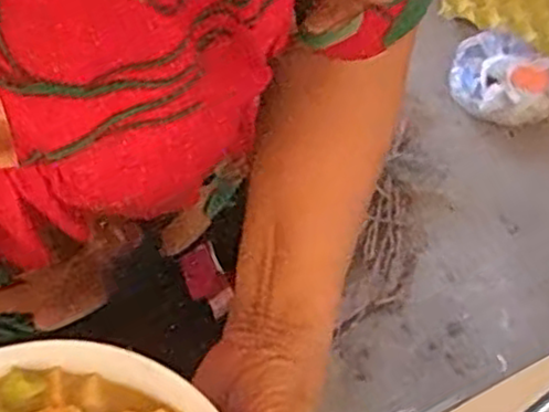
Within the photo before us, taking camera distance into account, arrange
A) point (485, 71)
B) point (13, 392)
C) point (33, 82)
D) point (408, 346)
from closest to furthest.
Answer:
point (33, 82) → point (13, 392) → point (408, 346) → point (485, 71)

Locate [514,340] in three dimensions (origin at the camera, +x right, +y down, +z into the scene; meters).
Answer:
(0.368, 0.207, 1.194)

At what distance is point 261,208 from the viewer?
0.401 metres

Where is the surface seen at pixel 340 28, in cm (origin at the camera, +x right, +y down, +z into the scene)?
(3.0, -8.1, 35.7)

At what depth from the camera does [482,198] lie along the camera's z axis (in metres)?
1.299

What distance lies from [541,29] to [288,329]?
1.212 m

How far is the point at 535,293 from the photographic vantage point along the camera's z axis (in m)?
1.226

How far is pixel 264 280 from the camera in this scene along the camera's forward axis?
1.282 feet

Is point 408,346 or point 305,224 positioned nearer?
point 305,224

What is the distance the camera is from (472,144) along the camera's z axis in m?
1.333

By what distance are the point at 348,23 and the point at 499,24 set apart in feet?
3.736

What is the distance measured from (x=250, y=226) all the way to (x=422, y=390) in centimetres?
84.1

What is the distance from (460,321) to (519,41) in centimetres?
51.5

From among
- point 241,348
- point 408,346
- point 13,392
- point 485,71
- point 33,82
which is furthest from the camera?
point 485,71

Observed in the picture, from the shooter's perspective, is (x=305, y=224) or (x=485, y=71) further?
(x=485, y=71)

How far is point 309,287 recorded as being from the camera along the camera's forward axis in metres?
0.386

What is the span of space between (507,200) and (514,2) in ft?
1.300

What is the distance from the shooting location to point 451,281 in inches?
49.12

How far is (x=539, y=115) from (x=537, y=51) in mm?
118

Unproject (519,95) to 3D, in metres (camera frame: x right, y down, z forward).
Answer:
(0.418, -0.188, 1.321)

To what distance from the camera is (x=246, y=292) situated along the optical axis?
0.399 metres

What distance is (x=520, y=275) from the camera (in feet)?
4.077

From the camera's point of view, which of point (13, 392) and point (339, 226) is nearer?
point (13, 392)
